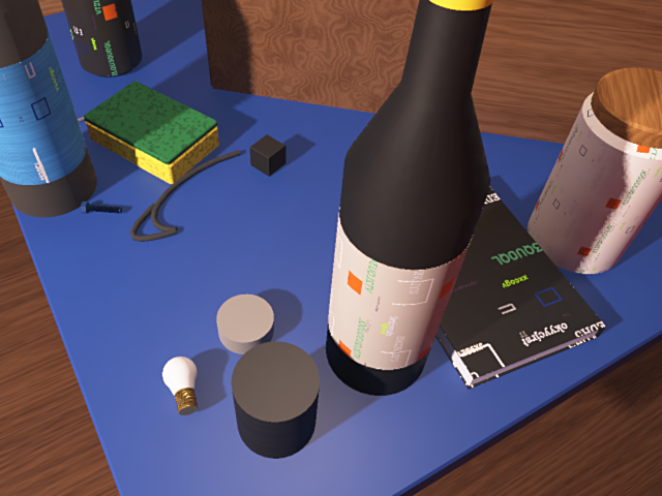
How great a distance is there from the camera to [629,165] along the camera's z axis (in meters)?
0.424

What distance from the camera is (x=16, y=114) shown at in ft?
1.454

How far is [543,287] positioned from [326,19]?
309 millimetres

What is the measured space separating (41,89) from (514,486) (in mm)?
959

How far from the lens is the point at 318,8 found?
56.3cm

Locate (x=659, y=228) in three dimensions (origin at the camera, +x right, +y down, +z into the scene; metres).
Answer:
(0.294, -0.017, 0.560)

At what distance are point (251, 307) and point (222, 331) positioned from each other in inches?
1.14

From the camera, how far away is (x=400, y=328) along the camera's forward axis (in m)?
0.369

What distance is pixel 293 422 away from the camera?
36.8cm

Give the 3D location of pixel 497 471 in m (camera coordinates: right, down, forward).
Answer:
(0.286, 0.386, 1.068)

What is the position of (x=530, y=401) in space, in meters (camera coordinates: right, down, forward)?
(0.143, 0.110, 0.446)

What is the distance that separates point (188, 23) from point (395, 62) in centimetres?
28.5

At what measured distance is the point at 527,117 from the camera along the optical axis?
0.606 meters

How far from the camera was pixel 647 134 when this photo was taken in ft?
1.335

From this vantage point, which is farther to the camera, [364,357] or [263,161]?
[263,161]

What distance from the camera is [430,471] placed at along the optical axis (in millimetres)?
409

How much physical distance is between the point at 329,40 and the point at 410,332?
1.084ft

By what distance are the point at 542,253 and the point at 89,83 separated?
0.488 meters

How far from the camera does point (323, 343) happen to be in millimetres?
465
